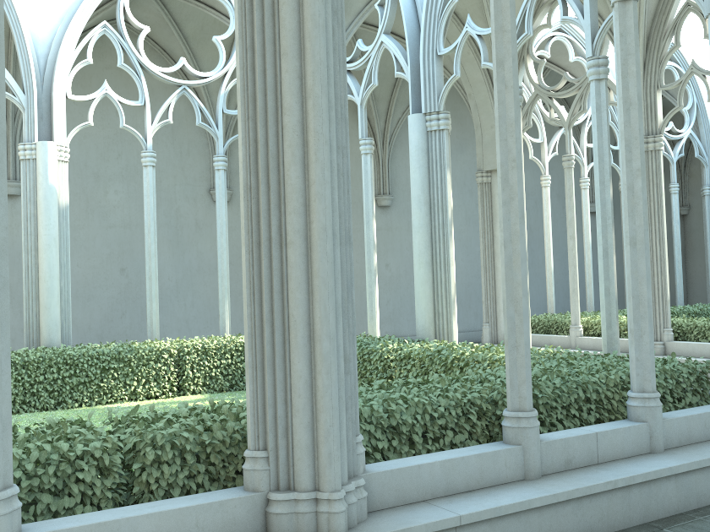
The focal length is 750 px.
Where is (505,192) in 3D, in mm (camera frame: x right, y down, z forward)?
(1027, -499, 5156)

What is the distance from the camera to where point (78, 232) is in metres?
15.7

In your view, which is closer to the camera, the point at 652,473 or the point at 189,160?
the point at 652,473

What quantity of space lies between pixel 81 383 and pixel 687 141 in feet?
74.0

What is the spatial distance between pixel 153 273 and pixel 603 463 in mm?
8664

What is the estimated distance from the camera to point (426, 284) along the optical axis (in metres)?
10.4

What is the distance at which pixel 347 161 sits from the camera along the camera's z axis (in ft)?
14.7

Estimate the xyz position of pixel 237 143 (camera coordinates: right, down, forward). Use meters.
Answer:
(-2.82, -2.92, 17.79)

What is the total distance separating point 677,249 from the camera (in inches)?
775

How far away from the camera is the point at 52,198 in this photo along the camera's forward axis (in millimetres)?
11280

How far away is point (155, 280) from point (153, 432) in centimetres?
848

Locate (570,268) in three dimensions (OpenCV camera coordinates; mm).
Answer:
(4109, 55, 14467)

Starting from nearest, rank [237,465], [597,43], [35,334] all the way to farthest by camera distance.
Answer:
[237,465], [597,43], [35,334]

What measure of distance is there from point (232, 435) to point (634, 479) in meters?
2.70

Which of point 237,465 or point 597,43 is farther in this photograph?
point 597,43

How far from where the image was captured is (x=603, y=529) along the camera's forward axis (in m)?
4.99

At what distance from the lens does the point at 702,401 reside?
683cm

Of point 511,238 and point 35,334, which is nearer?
point 511,238

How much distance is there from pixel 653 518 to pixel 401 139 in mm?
15969

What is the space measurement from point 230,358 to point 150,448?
7928 mm

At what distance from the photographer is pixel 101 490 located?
4.00 metres

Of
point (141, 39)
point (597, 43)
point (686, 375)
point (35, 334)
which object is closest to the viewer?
point (686, 375)

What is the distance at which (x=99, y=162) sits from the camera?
16044mm
